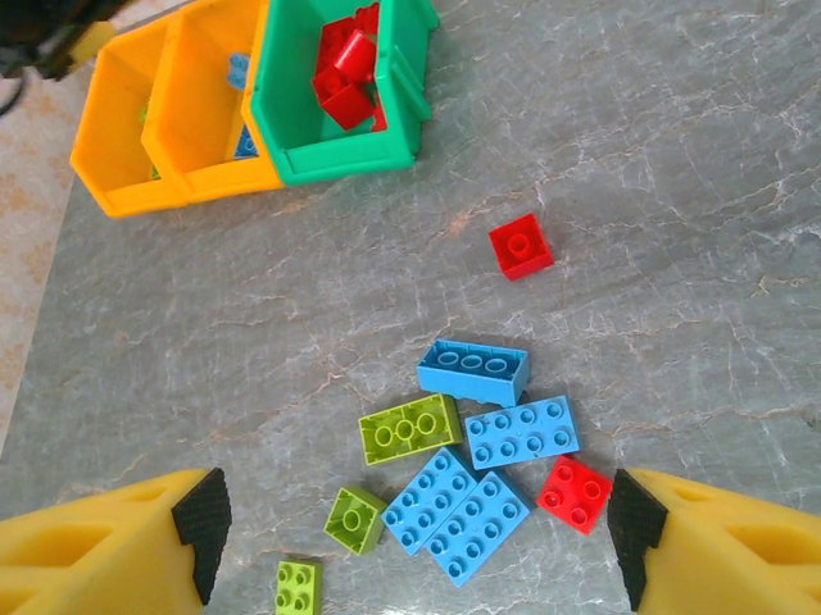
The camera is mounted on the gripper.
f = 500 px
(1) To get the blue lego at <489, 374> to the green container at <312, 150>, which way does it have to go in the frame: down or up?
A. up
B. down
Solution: A. up
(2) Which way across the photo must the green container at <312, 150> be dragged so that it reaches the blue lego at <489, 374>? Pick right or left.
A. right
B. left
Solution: A. right
